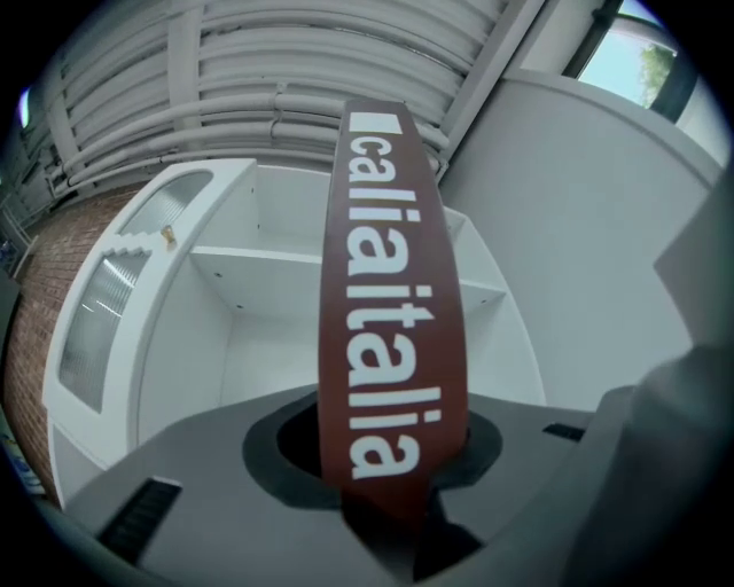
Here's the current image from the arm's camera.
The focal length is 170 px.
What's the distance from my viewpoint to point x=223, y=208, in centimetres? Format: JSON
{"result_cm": 26.9}
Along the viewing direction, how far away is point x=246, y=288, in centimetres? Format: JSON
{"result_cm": 29.2}
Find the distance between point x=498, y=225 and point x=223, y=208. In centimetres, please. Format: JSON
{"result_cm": 109.1}
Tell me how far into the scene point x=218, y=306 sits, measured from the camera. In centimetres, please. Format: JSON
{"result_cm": 30.3}
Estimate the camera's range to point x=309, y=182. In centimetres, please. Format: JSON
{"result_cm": 42.2}
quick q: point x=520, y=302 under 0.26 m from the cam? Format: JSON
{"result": false}
